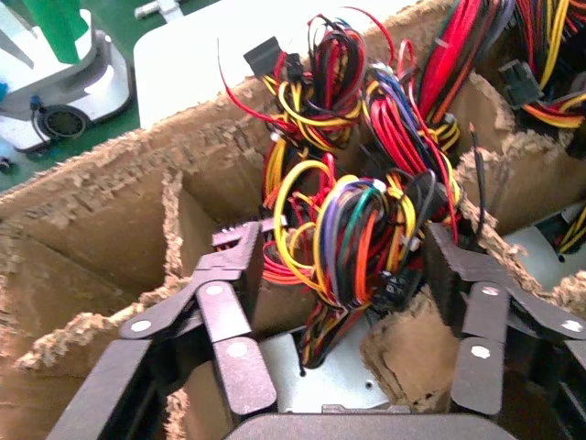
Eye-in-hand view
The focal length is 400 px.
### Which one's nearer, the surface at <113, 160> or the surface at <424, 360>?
the surface at <424, 360>

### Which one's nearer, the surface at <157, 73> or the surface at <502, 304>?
the surface at <502, 304>

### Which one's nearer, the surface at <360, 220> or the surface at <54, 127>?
the surface at <360, 220>

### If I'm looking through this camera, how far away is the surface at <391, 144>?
17.3 cm

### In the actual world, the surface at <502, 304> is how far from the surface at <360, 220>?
6.4 cm

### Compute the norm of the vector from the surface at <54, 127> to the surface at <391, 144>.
196.0 cm

